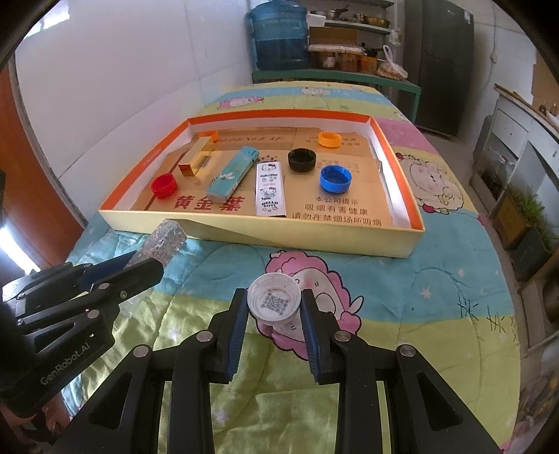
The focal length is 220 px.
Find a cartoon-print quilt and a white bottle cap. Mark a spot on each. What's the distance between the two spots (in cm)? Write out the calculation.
Cartoon-print quilt: at (443, 300), depth ≈ 12.4 cm
White bottle cap: at (274, 295), depth ≈ 12.0 cm
Offset across the image ≈ 13.0 cm
Depth offset = 12.4 − 12.0 = 0.4 cm
Distance = √(offset across the image² + depth offset²) = √(13.0² + 0.4²) = 13.0 cm
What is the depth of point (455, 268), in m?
0.138
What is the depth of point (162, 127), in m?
0.352
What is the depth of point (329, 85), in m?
0.542
